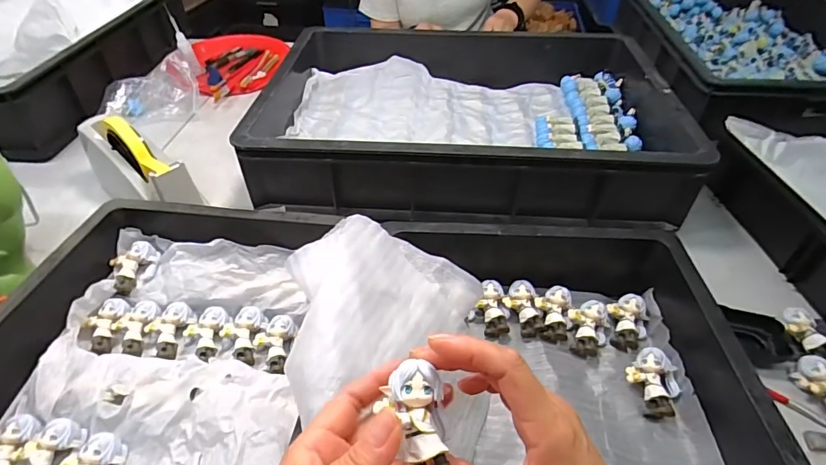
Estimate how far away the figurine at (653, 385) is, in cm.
43.2
